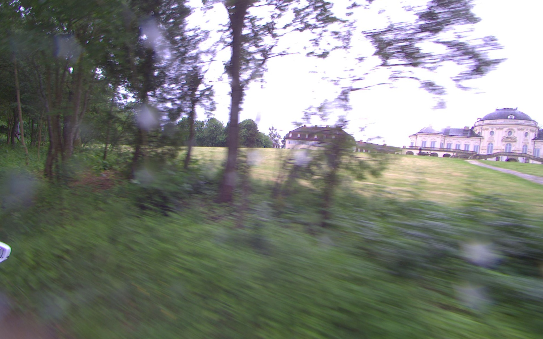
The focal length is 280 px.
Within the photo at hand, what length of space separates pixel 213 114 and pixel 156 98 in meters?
1.59

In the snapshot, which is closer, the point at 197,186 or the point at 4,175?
the point at 197,186

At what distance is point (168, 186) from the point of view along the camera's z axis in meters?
4.65

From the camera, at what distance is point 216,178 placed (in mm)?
7953

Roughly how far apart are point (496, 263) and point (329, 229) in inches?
84.9

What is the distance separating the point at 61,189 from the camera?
6327 millimetres

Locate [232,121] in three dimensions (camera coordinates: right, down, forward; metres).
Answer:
(-0.80, -1.07, 5.63)

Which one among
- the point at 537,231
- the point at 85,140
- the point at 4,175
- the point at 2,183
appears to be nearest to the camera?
the point at 537,231

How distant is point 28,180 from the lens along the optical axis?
25.7 feet

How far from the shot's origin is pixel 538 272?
11.1 ft

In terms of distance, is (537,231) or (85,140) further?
(85,140)

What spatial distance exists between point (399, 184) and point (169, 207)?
34.5ft

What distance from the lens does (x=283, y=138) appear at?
673 centimetres

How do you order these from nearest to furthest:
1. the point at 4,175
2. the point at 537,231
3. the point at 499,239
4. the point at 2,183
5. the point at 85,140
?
the point at 537,231, the point at 499,239, the point at 2,183, the point at 4,175, the point at 85,140

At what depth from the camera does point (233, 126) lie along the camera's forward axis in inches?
222

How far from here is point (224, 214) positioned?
210 inches

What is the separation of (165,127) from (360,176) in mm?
5642

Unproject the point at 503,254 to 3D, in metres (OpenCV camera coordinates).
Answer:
(3.01, 0.97, 3.65)

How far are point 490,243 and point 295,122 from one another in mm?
4898

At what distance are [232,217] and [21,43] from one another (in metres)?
3.93

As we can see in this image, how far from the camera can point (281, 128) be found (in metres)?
6.03

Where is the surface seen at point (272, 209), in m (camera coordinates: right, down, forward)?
(0.00, 0.64, 5.66)

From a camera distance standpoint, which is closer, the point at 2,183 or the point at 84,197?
the point at 84,197
